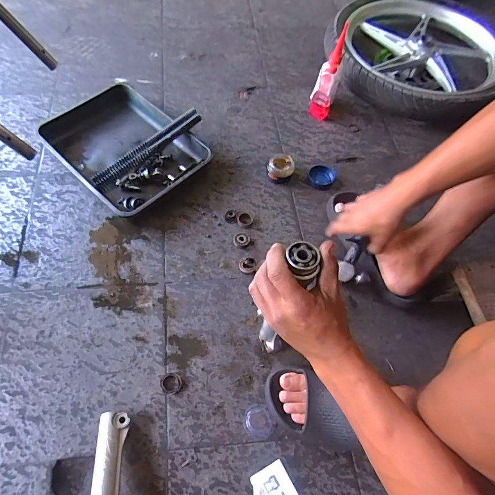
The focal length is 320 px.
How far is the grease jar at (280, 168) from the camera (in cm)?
76.4
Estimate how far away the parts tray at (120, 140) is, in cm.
75.9
